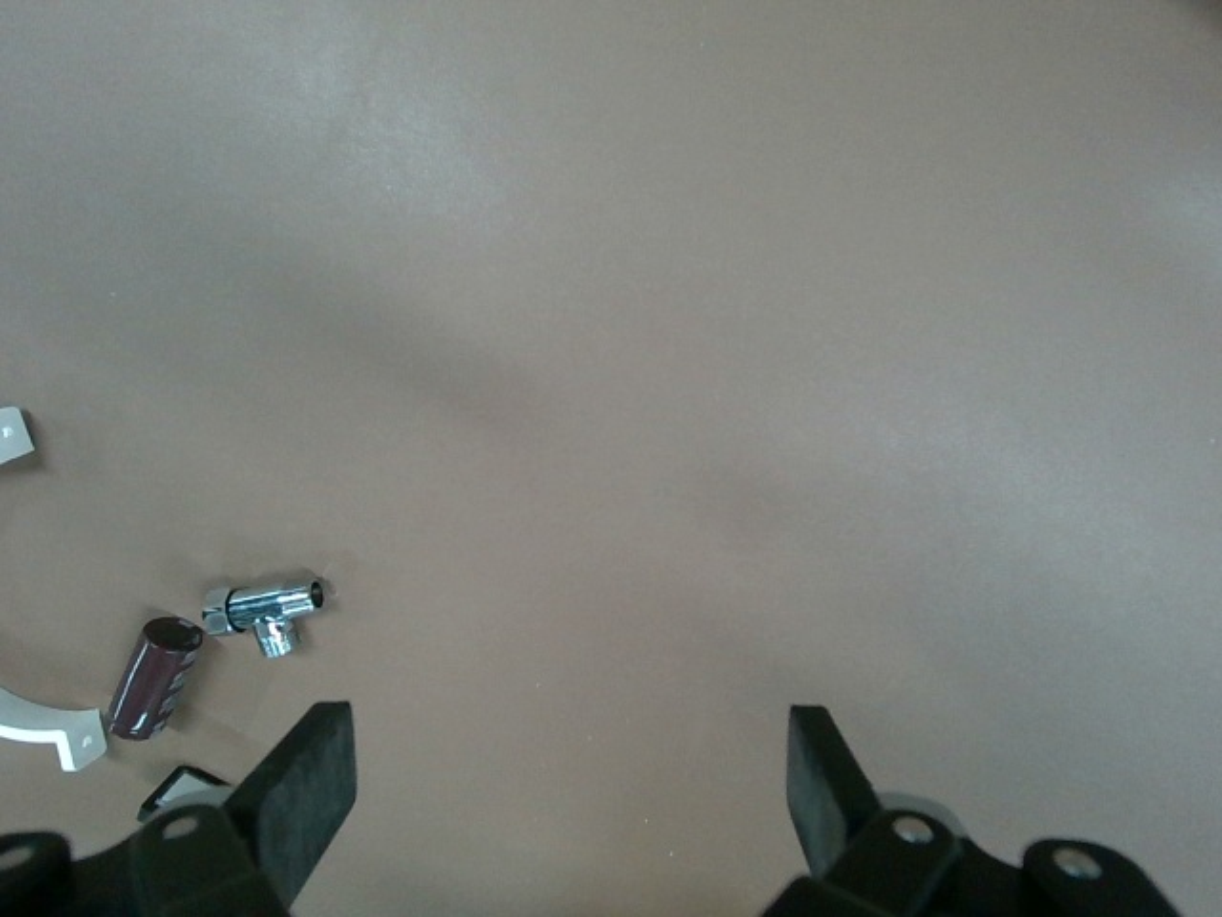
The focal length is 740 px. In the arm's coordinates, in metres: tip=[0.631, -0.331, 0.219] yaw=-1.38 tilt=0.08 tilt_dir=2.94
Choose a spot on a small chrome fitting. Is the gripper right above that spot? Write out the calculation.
Small chrome fitting: pixel (264, 610)
Spot straight below the gripper: (610, 517)
Gap right in the image ≈ -0.180 m
Gap up in the image ≈ -0.045 m
Image right, in the arm's axes = (cos(yaw), sin(yaw)) = (cos(-1.38), sin(-1.38)) = (0.190, -0.982)
Image up, in the arm's axes = (-sin(yaw), cos(yaw)) = (0.982, 0.190)
Move = gap right * image right + gap up * image up = -0.180 * (0.190, -0.982) + (-0.045) * (0.982, 0.190) = (-0.078, 0.168) m
Goal = tip + move = (0.631, -0.331) + (-0.078, 0.168) = (0.553, -0.163) m
Length of the move = sqrt((-0.078)^2 + 0.168^2) = 0.185 m
Lined up (within 0.02 m)? 0.185 >= 0.02, so no
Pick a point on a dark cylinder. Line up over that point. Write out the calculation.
Dark cylinder: pixel (167, 648)
Spot straight below the gripper: (610, 517)
Gap right in the image ≈ -0.234 m
Gap up in the image ≈ -0.065 m
Image right, in the arm's axes = (cos(yaw), sin(yaw)) = (cos(-1.38), sin(-1.38)) = (0.190, -0.982)
Image up, in the arm's axes = (-sin(yaw), cos(yaw)) = (0.982, 0.190)
Move = gap right * image right + gap up * image up = -0.234 * (0.190, -0.982) + (-0.065) * (0.982, 0.190) = (-0.108, 0.217) m
Goal = tip + move = (0.631, -0.331) + (-0.108, 0.217) = (0.523, -0.114) m
Length of the move = sqrt((-0.108)^2 + 0.217^2) = 0.242 m
Lined up before the move (within 0.02 m)? 0.242 >= 0.02, so no
